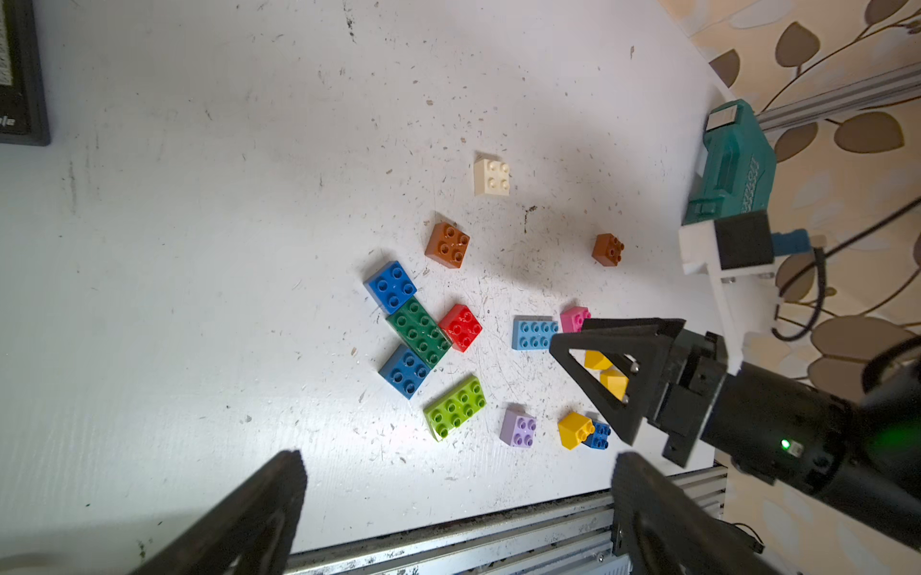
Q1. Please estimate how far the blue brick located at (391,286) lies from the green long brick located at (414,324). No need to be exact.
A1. Just about 0.04 m.

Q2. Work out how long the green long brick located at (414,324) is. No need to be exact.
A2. around 0.06 m

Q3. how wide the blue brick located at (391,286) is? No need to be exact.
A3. Maybe 0.03 m.

